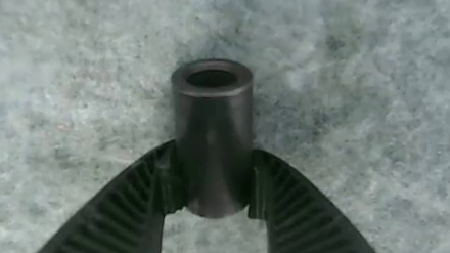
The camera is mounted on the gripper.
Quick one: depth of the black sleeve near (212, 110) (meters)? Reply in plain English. From where the picture was taken, the black sleeve near (212, 110) is about 0.102 meters away.
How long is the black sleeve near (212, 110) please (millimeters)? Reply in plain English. The maximum extent of the black sleeve near (212, 110) is roughly 39 millimeters.
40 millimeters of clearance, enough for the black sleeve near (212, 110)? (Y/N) Y.
